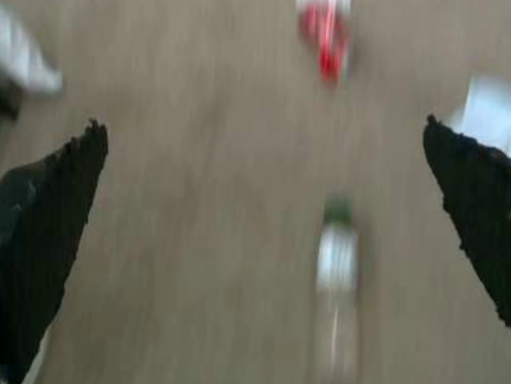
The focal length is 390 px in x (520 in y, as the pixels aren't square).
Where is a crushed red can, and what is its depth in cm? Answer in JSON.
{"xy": [328, 30], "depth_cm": 64.4}
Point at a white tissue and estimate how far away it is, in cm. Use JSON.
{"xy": [504, 120], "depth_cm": 52.9}
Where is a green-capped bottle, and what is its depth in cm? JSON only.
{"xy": [338, 267], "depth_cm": 50.0}
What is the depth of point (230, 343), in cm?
56.1
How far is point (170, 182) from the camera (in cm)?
70.4
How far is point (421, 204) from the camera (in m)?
0.541
